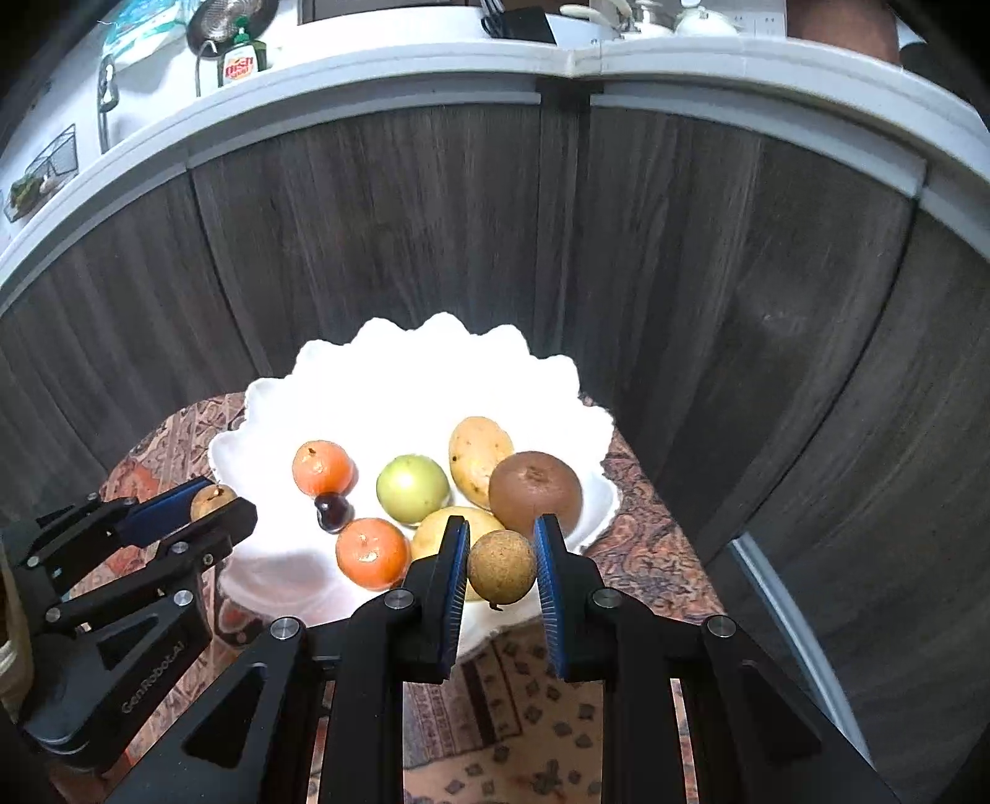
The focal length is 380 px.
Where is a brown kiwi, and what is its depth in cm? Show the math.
Location: (531, 484)
Edge pixels: (489, 498), (581, 490)
Size in pixels = sqrt((581 - 489)**2 + (498 - 490)**2) = 92 px
Physical size ~ 4.9 cm
Depth = focal length * physical size / size in pixels = 380 * 4.9 / 92 = 20.2 cm
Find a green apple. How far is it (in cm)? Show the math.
Location: (410, 487)
Edge pixels: (382, 506), (441, 468)
Size in pixels = sqrt((441 - 382)**2 + (506 - 468)**2) = 70 px
Physical size ~ 4.6 cm
Depth = focal length * physical size / size in pixels = 380 * 4.6 / 70 = 25.0 cm
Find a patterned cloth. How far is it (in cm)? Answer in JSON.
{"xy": [507, 732], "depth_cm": 16.4}
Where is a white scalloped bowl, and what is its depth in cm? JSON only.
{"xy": [387, 394], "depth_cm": 32.3}
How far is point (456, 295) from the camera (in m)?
0.472
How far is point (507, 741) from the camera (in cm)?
16.0
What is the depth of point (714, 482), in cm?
32.1
